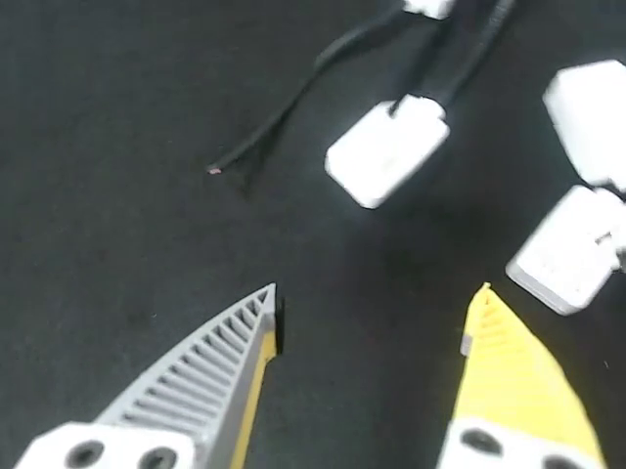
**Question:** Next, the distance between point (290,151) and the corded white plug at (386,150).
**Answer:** 4.4 cm

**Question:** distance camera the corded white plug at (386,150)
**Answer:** 18.1 cm

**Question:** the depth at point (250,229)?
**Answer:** 19.3 cm

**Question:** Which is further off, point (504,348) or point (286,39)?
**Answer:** Point (286,39)

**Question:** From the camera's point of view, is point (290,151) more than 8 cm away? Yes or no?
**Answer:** Yes

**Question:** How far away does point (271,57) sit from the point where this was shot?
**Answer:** 20.5 cm

